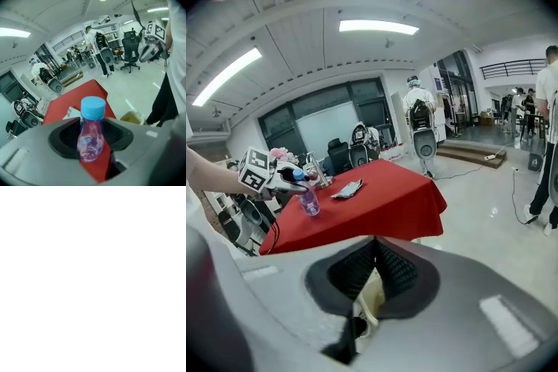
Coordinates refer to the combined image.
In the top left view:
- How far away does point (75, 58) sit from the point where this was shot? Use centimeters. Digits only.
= 370.5
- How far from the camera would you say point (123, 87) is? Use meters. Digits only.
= 1.256
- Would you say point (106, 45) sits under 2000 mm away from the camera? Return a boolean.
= true
